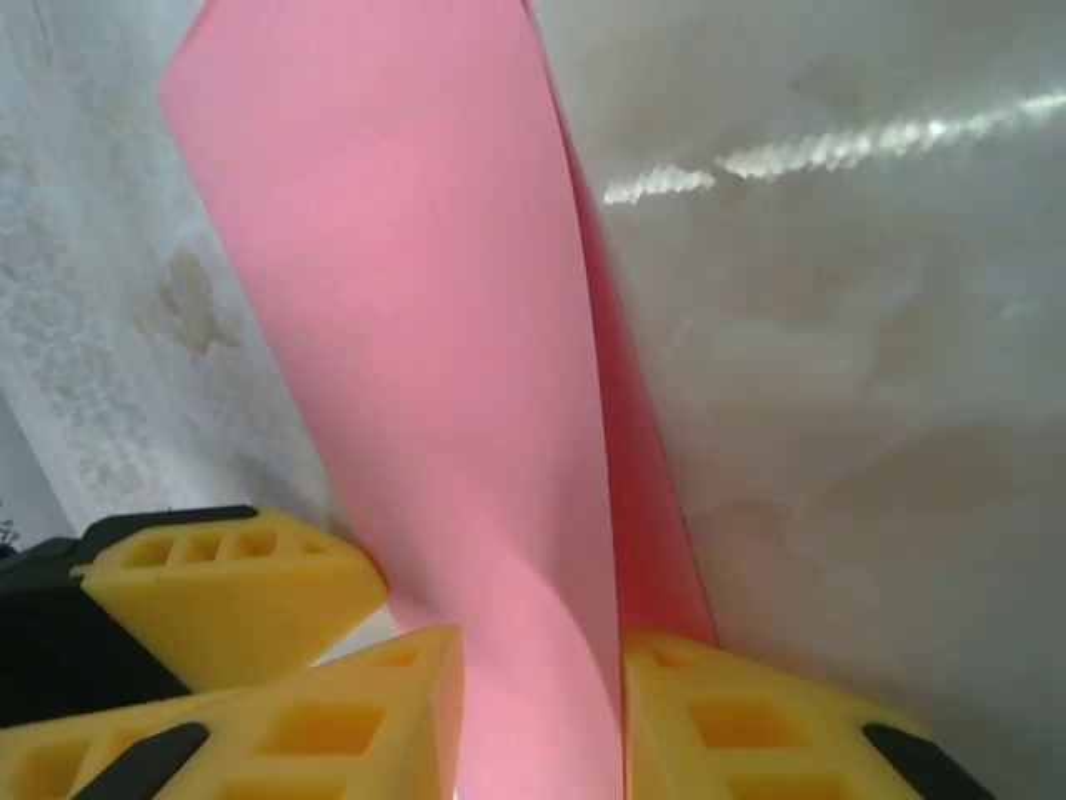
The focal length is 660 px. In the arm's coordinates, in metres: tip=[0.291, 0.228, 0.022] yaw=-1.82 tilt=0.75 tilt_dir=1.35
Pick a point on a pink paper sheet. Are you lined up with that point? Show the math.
Pink paper sheet: pixel (372, 145)
Going straight down, the gripper lands at: (591, 609)
Gap right in the picture ≈ -0.042 m
Gap up in the picture ≈ 0.065 m
Picture right, in the arm's axes = (cos(yaw), sin(yaw)) = (cos(-1.82), sin(-1.82)) = (-0.247, -0.969)
Picture up, in the arm's axes = (-sin(yaw), cos(yaw)) = (0.969, -0.247)
Move = gap right × picture right + gap up × picture up = -0.042 × (-0.247, -0.969) + 0.065 × (0.969, -0.247) = (0.073, 0.025) m
New position = tip + move = (0.291, 0.228) + (0.073, 0.025) = (0.364, 0.253) m
Length of the move = √(0.073² + 0.025²) = 0.077 m
Lined up (within 0.02 m)? 0.077 ≥ 0.02, so no
